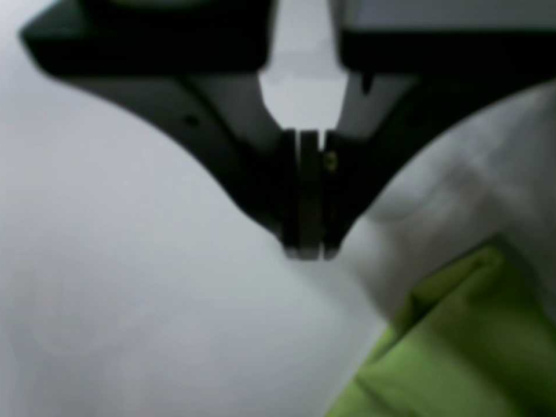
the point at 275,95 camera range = 164 millimetres
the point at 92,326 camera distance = 180 millimetres
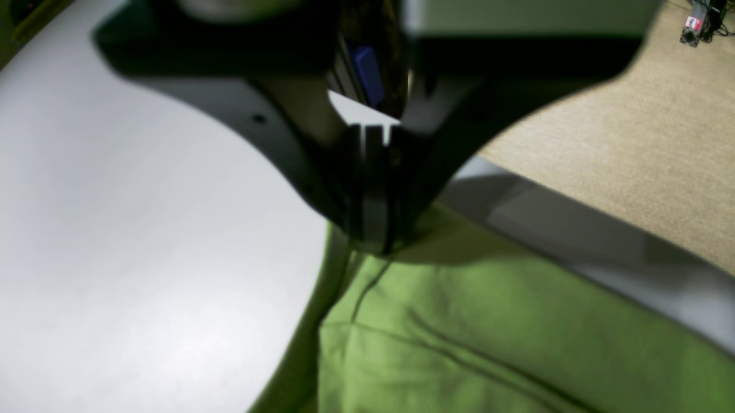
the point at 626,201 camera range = 712 millimetres
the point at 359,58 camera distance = 554 millimetres
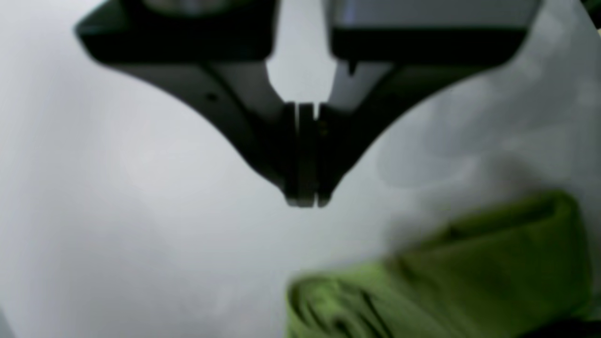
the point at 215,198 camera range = 194 millimetres
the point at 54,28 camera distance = 199 millimetres
